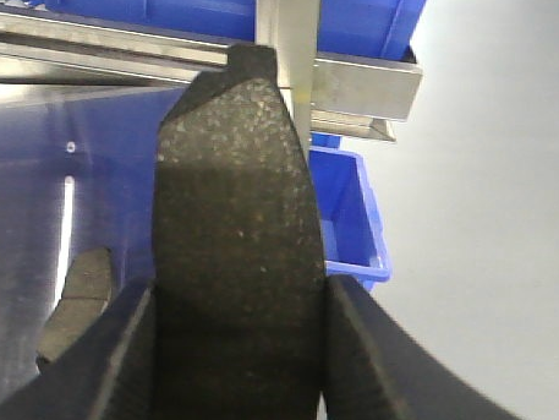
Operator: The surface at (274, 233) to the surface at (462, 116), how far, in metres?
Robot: 2.150
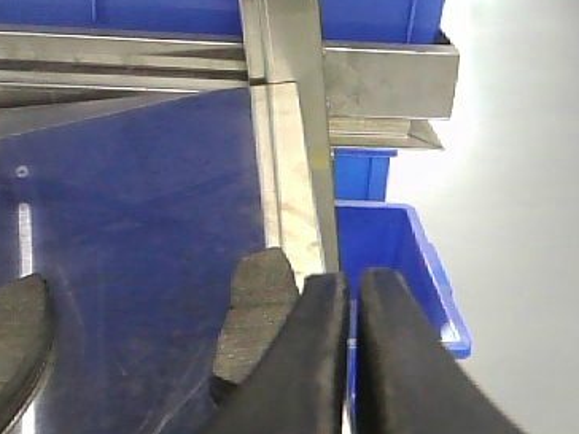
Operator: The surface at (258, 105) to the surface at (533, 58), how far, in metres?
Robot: 2.425
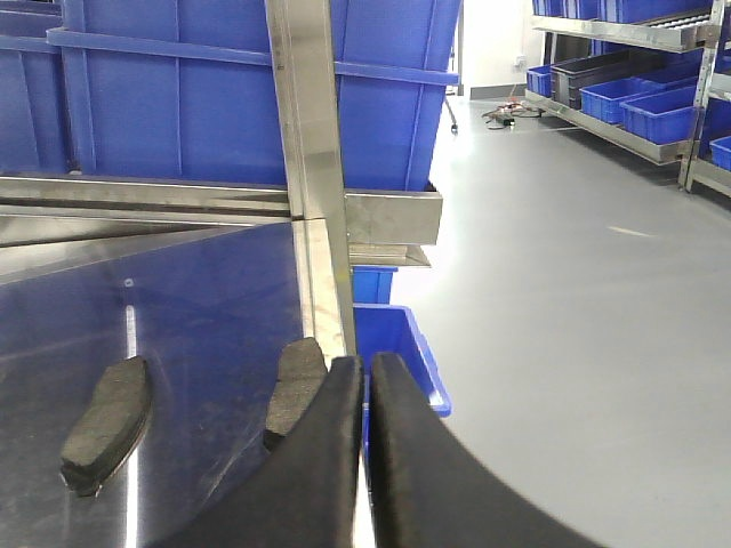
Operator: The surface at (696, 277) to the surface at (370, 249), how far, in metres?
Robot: 1.825
